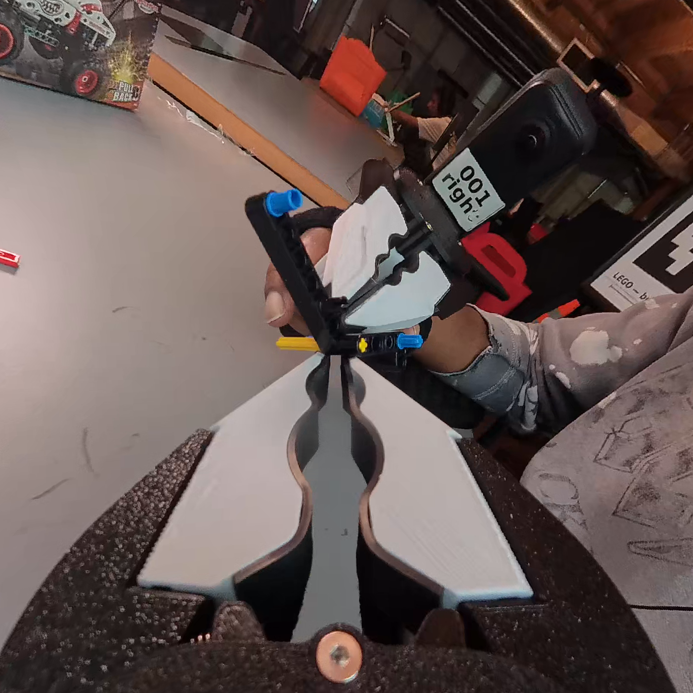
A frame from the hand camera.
[request] Can you tell me which is farther away, the blue pin @ <283, 202> or the grey table @ <91, 334>?
[reply] grey table
[request] Can you tell me which is farther away, the yellow axle @ <297, 343> or the small black lego assembly @ <290, 256>?
[reply] yellow axle
[request] Can you tell me which is farther away, the surface at <387, 34> or the surface at <127, 237>?
[reply] surface at <387, 34>
[request] Can you tell me which is farther away, the surface at <39, 532> or the surface at <205, 281>?
[reply] surface at <205, 281>
[request] Can you tell me which is farther away, the surface at <215, 301> or the surface at <401, 283>?
[reply] surface at <215, 301>
[request] Tell me how far it is between the small black lego assembly @ <290, 256> and the grey table @ <91, 334>. Use m.
[reply] 0.175
[request] Tell me the distance from the camera to the surface at <678, 606>. Use m.
[reply] 0.200
[request] From the blue pin @ <283, 202>, how far is the yellow axle @ <297, 343> (m)?
[reply] 0.050
